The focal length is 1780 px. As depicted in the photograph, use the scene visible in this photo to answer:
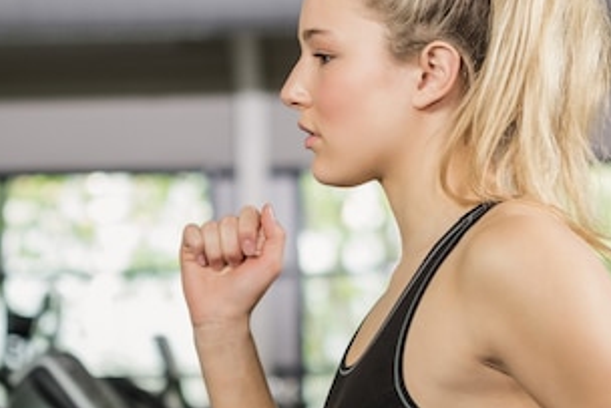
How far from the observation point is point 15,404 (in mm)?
2952

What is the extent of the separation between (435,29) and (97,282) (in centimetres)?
864

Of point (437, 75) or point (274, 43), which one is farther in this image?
point (274, 43)

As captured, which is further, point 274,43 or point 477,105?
point 274,43

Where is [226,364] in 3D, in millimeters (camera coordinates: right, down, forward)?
(-57, 115, 1277)

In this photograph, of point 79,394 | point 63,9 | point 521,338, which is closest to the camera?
point 521,338

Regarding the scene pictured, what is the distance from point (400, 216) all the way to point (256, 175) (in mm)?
8454

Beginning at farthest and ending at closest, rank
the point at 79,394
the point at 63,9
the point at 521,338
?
1. the point at 63,9
2. the point at 79,394
3. the point at 521,338

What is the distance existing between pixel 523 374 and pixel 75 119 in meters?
8.87

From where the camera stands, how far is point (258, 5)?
453 cm

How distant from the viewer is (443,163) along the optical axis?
3.68 ft

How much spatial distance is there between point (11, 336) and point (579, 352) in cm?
427

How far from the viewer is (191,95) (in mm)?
9754

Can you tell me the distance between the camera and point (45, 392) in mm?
2958

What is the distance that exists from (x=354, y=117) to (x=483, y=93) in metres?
0.09

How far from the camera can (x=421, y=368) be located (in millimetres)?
1040

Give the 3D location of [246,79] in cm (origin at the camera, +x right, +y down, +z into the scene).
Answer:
(-32, -67, 959)

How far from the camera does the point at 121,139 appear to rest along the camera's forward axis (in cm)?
971

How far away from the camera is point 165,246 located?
972cm

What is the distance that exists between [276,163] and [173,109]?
2.11 feet

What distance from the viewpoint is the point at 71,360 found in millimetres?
3221

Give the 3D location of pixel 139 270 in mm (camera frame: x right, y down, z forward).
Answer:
(-900, 360, 9666)

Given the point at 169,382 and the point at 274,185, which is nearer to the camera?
the point at 169,382
